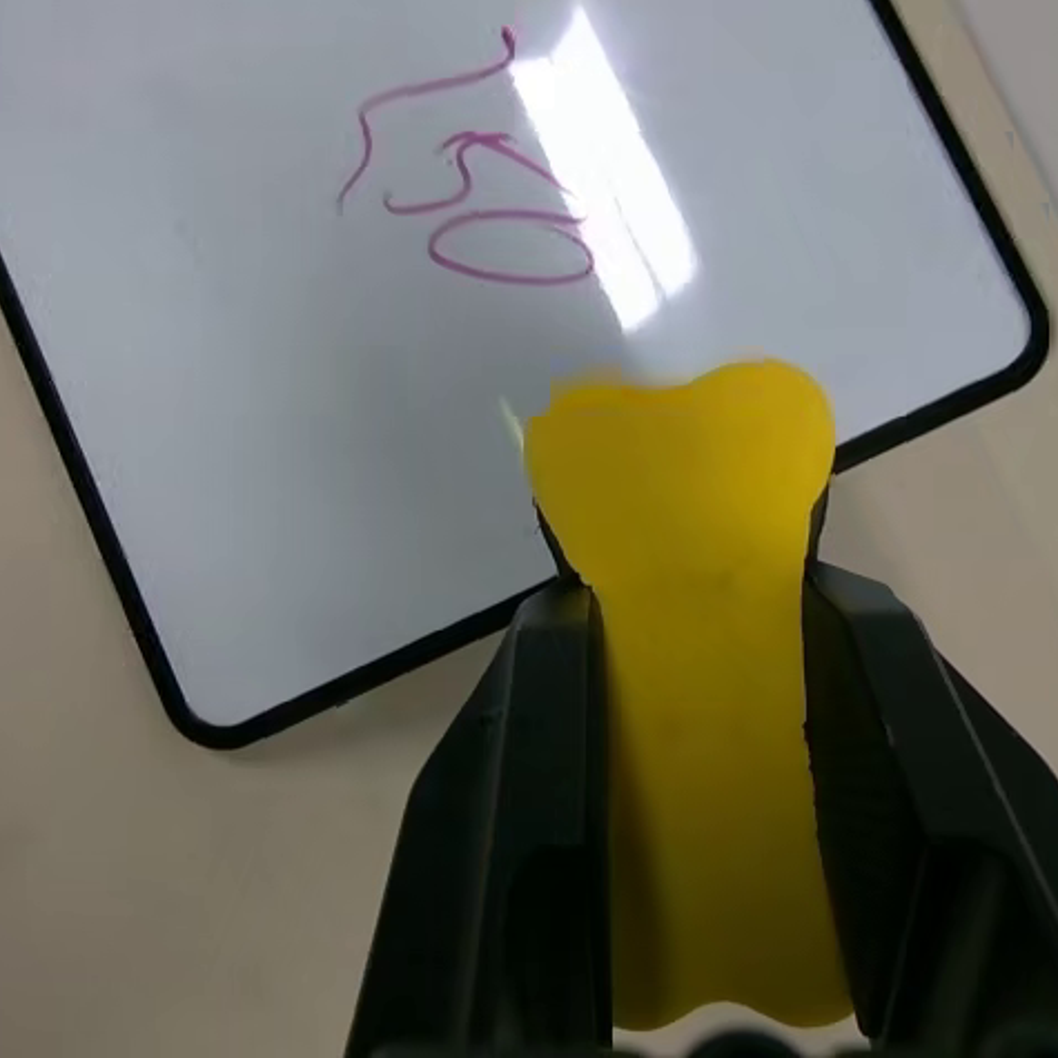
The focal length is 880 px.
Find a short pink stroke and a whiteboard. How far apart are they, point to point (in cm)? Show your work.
Short pink stroke: at (555, 221), depth ~ 18.8 cm
Whiteboard: at (228, 439), depth ~ 18.6 cm
Offset in the image plane ~ 8.4 cm
Depth offset = 18.8 - 18.6 = 0.2 cm
Straight-line distance = sqrt(offset in the image plane**2 + depth offset**2) = sqrt(8.4**2 + 0.2**2) = 8.4 cm
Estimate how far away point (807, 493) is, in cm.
9.1
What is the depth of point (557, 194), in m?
0.188
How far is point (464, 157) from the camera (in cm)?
18.7
